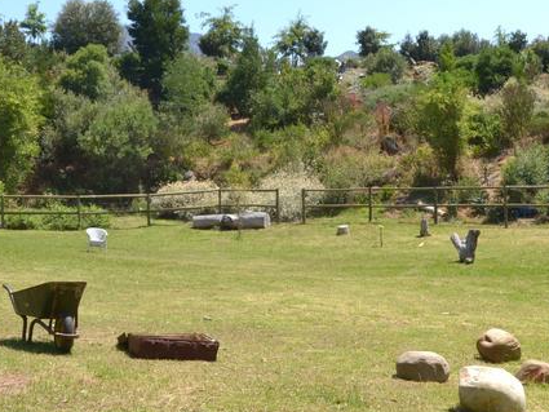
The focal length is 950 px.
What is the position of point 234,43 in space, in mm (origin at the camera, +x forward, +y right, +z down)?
(70006, -2902, -11939)

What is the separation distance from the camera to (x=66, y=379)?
9.69 meters

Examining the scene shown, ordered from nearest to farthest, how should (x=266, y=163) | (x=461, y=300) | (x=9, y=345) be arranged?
(x=9, y=345)
(x=461, y=300)
(x=266, y=163)

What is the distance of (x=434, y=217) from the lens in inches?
1227

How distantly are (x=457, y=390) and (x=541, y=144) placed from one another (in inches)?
1265

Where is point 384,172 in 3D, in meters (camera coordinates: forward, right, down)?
(39.42, 4.57, -1.39)

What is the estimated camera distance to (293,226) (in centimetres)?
3067

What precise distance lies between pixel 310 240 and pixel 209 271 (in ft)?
23.9

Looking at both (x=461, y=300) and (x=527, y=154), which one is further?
(x=527, y=154)

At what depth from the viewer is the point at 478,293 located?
56.6ft

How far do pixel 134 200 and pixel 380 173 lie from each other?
10.1 metres

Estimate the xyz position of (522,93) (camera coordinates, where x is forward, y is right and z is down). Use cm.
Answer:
(4090, 1088, -492)

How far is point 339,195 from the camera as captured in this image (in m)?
35.5

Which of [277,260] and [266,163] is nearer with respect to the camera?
[277,260]

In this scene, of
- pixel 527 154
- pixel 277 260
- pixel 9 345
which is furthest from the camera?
pixel 527 154

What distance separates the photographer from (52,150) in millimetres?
47416

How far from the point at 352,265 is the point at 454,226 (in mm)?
8190

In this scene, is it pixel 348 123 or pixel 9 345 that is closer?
pixel 9 345

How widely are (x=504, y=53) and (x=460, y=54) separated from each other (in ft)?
41.0

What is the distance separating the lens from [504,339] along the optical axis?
1115 centimetres

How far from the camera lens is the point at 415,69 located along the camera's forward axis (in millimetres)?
62889

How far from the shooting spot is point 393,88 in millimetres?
50031

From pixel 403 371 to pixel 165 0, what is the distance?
5868 centimetres
